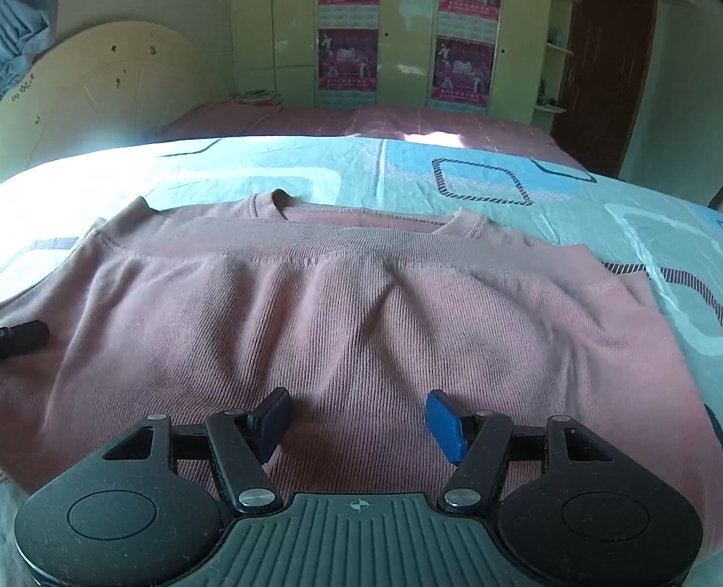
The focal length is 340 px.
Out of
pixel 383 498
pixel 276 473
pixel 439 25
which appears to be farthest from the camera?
pixel 439 25

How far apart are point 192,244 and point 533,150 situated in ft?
4.509

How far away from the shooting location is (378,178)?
359 mm

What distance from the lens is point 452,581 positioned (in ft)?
0.117

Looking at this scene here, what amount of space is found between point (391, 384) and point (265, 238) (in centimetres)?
15.9

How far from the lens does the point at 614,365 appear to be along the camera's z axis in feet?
0.587

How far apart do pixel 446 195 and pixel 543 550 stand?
1.094ft

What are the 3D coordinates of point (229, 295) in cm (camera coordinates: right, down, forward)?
(-7.6, 0.0, 19.3)

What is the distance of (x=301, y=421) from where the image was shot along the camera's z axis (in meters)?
0.142

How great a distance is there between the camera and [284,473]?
0.123 m

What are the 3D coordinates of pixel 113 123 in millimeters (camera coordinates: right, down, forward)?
(-1012, -718, 1045)

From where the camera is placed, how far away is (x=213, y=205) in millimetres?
307

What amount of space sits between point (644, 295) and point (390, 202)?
24.5 cm

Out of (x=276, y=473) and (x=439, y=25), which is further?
(x=439, y=25)

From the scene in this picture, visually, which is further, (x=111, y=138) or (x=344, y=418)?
(x=111, y=138)

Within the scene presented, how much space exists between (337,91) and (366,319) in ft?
7.844

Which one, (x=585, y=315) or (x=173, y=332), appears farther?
(x=585, y=315)

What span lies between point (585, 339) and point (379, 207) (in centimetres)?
20.6

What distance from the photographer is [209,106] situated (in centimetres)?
165.1

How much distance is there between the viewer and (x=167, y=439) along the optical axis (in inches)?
2.78

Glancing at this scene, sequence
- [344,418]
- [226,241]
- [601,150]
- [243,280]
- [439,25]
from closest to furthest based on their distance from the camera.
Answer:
[344,418], [243,280], [226,241], [439,25], [601,150]

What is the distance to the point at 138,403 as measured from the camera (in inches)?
5.61

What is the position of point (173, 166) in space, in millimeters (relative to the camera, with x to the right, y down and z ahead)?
(-253, -175, 404)
